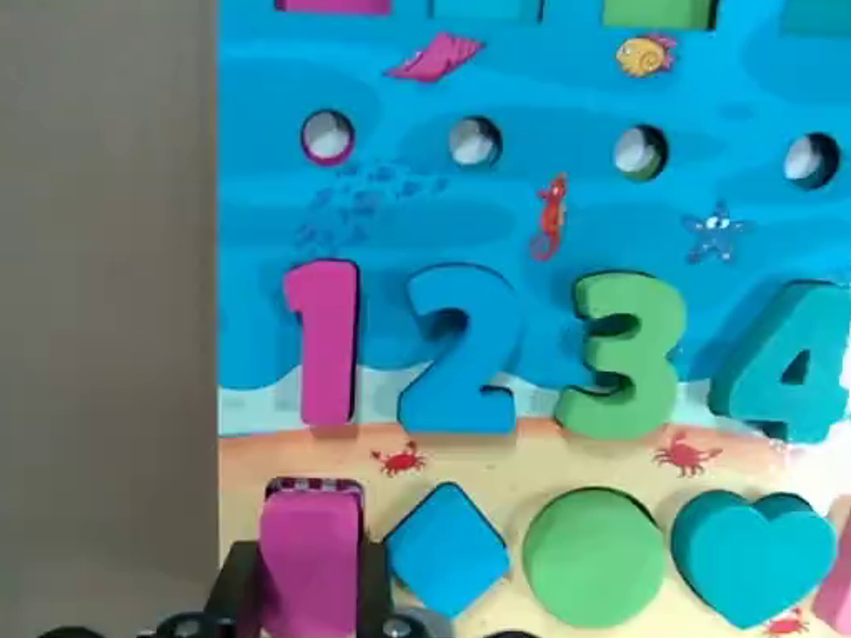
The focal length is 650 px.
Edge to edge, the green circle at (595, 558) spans 3.5cm.
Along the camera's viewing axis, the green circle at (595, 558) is 15.4cm out.
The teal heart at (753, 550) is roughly 3.7cm across.
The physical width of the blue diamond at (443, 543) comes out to 2.7cm.
